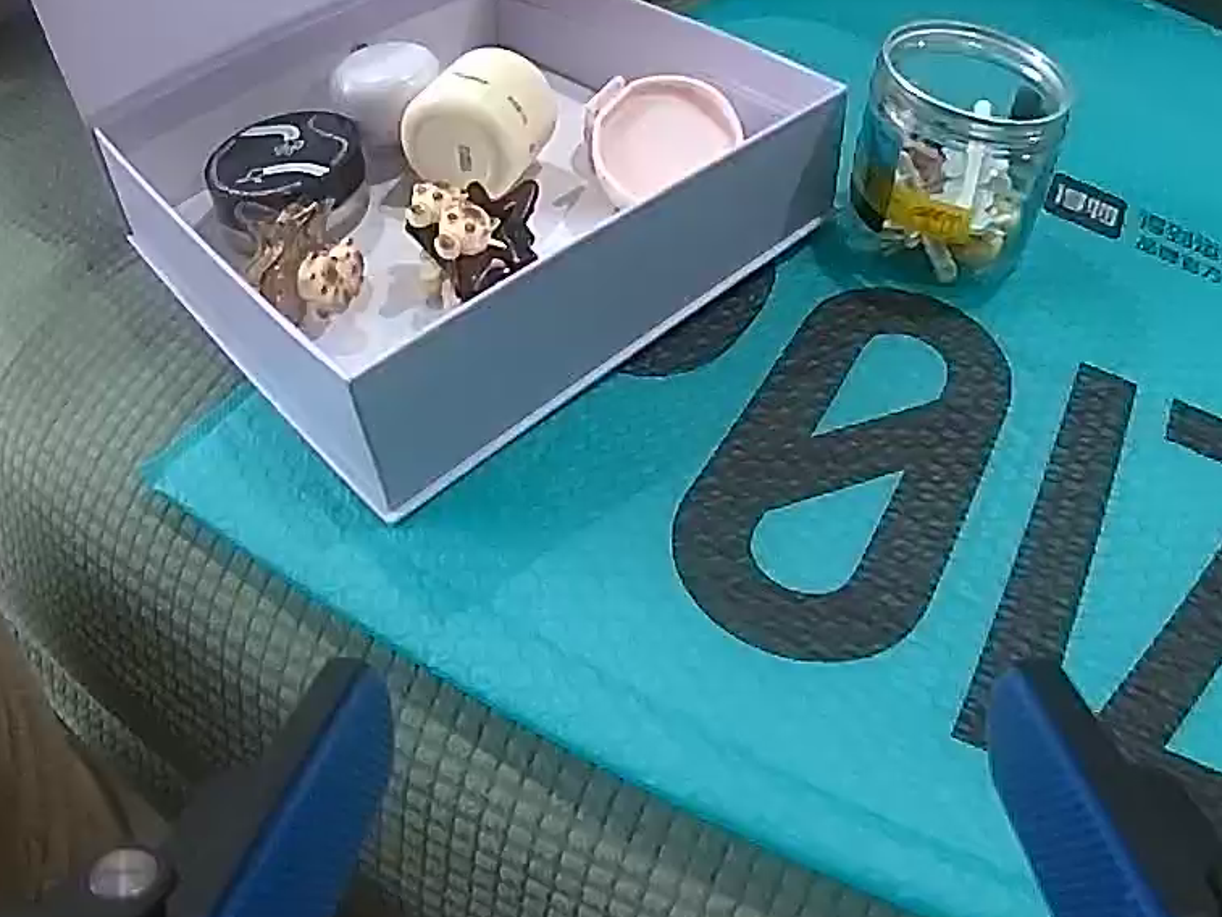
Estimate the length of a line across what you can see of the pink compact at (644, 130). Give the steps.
Actual size ≈ 6.0 cm
Endpoints: (589, 162), (718, 90)
Size in the image = sqrt((718 - 589)^2 + (162 - 90)^2) = 148 px
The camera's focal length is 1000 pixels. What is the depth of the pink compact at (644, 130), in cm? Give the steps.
Distance from the camera = focal length * actual size / size in the image = 1000 * 6.0 / 148 = 40.5 cm
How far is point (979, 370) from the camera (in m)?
0.370
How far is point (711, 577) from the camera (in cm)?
30.0
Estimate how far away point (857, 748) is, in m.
0.263
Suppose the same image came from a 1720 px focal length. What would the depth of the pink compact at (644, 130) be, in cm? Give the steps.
Distance from the camera = focal length * actual size / size in the image = 1720 * 6.0 / 148 = 69.7 cm
